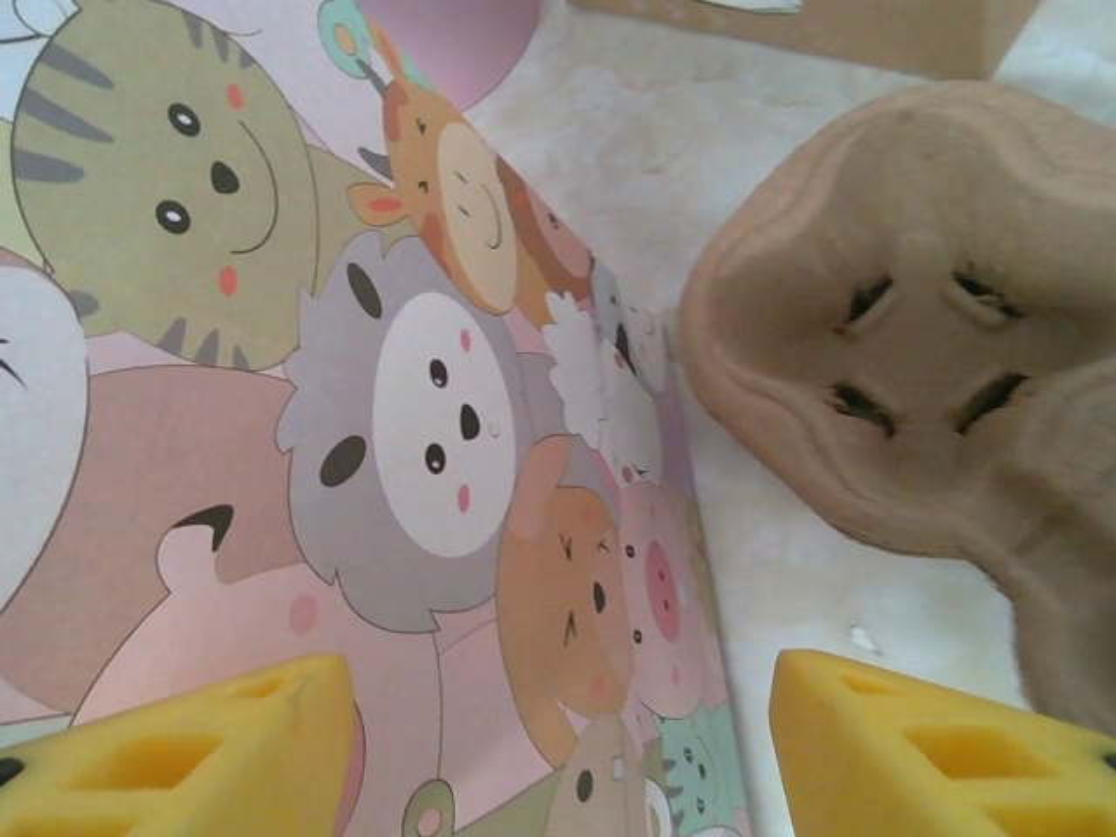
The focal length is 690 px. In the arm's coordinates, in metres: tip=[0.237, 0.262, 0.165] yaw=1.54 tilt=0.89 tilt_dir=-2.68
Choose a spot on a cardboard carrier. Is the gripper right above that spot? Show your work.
Cardboard carrier: at (907, 384)
Spot straight below the gripper: (799, 655)
Error right in the image ≈ 0.045 m
Error up in the image ≈ 0.074 m
Image right, in the arm's axes = (cos(yaw), sin(yaw)) = (cos(1.54), sin(1.54)) = (0.031, 1.000)
Image up, in the arm's axes = (-sin(yaw), cos(yaw)) = (-1.000, 0.031)
Move = error right * image right + error up * image up = 0.045 * (0.031, 1.000) + 0.074 * (-1.000, 0.031) = (-0.073, 0.047) m
New position = tip + move = (0.237, 0.262) + (-0.073, 0.047) = (0.164, 0.309) m
Distance to move = sqrt((-0.073)^2 + 0.047^2) = 0.087 m
Lined up (within 0.02 m)? 0.087 >= 0.02, so no
